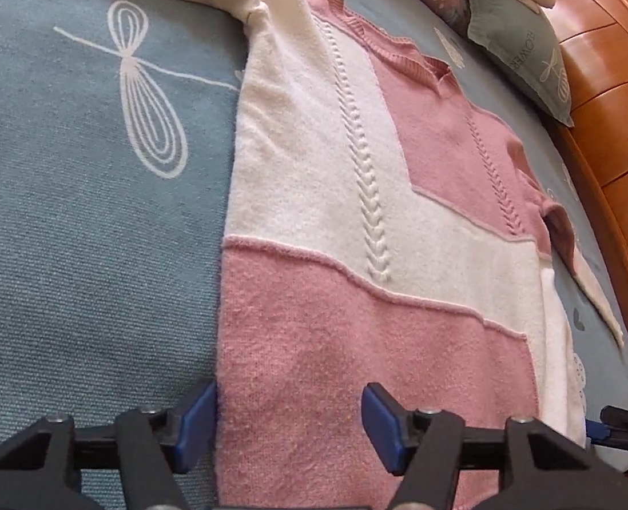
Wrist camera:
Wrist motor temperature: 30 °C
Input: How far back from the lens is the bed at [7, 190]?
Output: 5.2 inches.
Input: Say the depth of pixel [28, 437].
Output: I'd say 2.8 inches.
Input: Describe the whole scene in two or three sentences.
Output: A pink and cream knitted sweater with cable-like stitching is laid out on a blue-grey fabric surface with pale line-drawn patterns. Dark gripper fingers with blue pads reach in from the bottom of the view. A patterned pillow and a shiny orange-brown padded panel are at the upper right.
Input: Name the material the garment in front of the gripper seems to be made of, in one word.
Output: Knit
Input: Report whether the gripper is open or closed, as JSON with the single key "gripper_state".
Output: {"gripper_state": "open"}
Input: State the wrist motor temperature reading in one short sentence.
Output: The wrist motor temperature is 30 °C.
